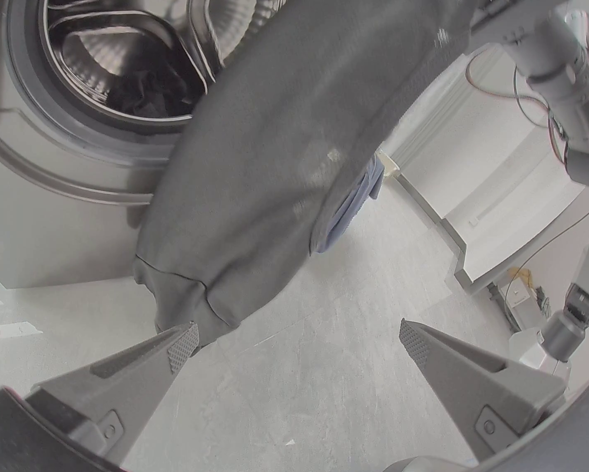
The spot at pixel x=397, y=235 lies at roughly one hundred twenty-seven centimetres from the camera.
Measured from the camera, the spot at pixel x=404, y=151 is one hundred seventy-nine centimetres away.
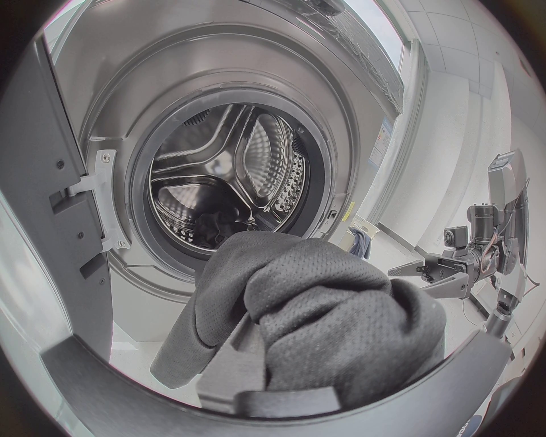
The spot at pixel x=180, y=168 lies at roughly thirty-seven centimetres from the camera.
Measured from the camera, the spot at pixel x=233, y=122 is thirty-seven centimetres away.
